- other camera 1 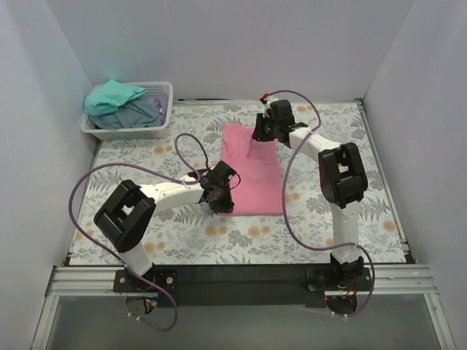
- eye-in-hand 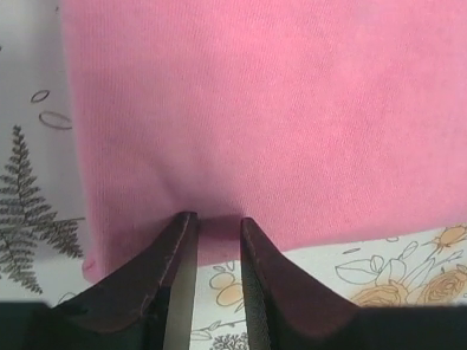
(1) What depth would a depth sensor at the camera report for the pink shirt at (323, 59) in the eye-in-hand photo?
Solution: Close to 13.5 cm.
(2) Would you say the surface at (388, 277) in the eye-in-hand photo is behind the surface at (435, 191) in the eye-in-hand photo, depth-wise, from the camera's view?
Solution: Yep
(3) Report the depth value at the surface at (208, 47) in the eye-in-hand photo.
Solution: Roughly 12.3 cm.
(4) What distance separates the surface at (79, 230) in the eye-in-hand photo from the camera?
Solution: It's about 14.3 cm away.
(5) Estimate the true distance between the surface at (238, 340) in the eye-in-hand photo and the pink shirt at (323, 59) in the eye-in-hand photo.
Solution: About 12.5 cm, straight-line.
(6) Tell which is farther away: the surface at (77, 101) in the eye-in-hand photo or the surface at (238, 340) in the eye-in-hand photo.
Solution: It would be the surface at (238, 340) in the eye-in-hand photo.
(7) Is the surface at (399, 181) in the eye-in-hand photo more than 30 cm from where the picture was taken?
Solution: Nope
